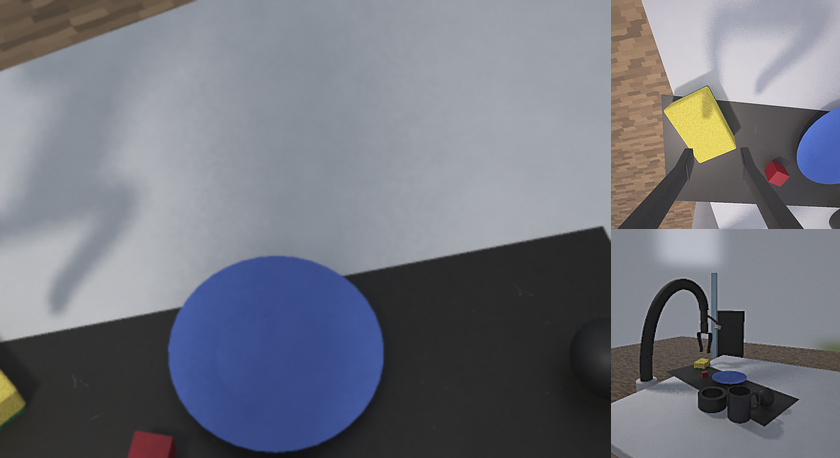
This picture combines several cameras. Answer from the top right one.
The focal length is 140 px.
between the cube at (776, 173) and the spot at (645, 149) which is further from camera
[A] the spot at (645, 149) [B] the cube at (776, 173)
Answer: [A] the spot at (645, 149)
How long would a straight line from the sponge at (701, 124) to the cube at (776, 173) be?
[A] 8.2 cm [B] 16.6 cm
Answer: [B] 16.6 cm
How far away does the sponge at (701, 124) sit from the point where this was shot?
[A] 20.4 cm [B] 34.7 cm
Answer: [A] 20.4 cm
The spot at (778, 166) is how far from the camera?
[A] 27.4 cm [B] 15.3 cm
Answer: [A] 27.4 cm
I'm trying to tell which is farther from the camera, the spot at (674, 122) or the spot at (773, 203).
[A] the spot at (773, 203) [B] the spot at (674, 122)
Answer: [B] the spot at (674, 122)
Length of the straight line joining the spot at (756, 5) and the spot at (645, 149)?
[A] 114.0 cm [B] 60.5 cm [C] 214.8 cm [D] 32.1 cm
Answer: [A] 114.0 cm
